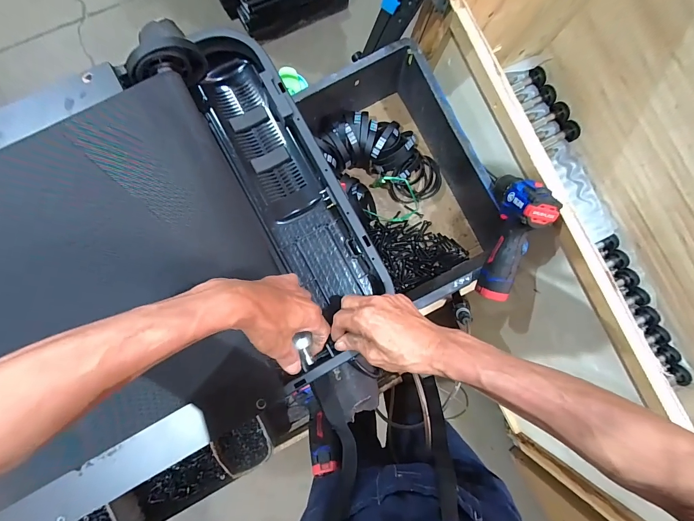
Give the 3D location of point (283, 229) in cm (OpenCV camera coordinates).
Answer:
(-9.0, -4.4, 46.2)

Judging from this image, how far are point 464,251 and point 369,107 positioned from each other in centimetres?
41.0

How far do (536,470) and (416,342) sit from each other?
126.7 centimetres

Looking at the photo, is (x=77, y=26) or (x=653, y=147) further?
(x=77, y=26)

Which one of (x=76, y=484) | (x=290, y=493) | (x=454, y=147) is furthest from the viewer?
(x=290, y=493)

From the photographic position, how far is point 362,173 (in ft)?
2.566

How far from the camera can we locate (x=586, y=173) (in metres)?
1.107

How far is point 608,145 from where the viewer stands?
1.029m

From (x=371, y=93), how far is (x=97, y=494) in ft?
2.693

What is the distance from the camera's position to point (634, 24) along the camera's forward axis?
818 mm

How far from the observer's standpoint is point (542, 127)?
107.7 centimetres

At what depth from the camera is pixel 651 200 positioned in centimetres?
100.5

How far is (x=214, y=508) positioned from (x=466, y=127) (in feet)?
5.204

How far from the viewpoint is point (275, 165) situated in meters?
0.488

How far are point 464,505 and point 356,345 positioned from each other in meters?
0.241

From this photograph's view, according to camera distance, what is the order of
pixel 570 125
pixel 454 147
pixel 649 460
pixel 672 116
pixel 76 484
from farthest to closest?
1. pixel 570 125
2. pixel 672 116
3. pixel 454 147
4. pixel 76 484
5. pixel 649 460

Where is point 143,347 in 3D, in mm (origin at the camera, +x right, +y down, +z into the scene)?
(-157, 67, 252)

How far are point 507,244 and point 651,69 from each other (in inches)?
29.01

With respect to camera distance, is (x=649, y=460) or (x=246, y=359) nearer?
(x=649, y=460)

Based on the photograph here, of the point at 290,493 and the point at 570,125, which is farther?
the point at 290,493

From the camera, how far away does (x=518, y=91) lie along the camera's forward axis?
3.570 feet

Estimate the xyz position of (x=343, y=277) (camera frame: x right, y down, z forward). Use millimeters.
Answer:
(-5, 24, 468)

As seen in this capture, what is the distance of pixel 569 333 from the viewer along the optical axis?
0.677 metres
